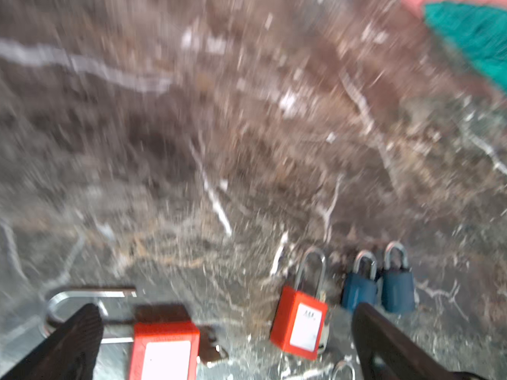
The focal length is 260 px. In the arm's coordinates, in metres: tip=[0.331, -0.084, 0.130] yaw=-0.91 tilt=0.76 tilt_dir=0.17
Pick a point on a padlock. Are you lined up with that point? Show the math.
Padlock: at (296, 332)
Going straight down, the gripper lands at: (159, 268)
Offset right in the image ≈ 0.113 m
Offset up in the image ≈ -0.054 m
Image right, in the arm's axes = (cos(yaw), sin(yaw)) = (cos(-0.91), sin(-0.91)) = (0.614, -0.790)
Image up, in the arm's axes = (-sin(yaw), cos(yaw)) = (0.790, 0.614)
Move = offset right × image right + offset up × image up = 0.113 × (0.614, -0.790) + (-0.054) × (0.790, 0.614) = (0.027, -0.122) m
Target = tip + move = (0.331, -0.084) + (0.027, -0.122) = (0.358, -0.206) m
Distance to move = √(0.027² + (-0.122)²) = 0.125 m
Lined up (within 0.02 m)? 0.125 ≥ 0.02, so no
